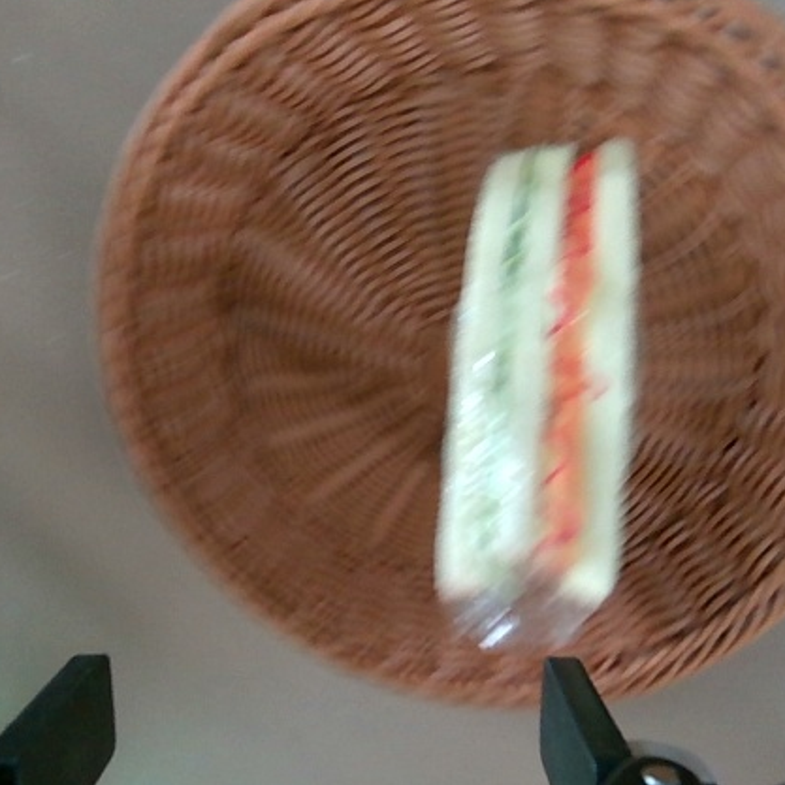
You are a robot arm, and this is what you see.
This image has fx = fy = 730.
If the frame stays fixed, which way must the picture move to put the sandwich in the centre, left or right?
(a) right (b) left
(b)

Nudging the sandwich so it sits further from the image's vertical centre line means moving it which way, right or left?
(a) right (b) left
(a)

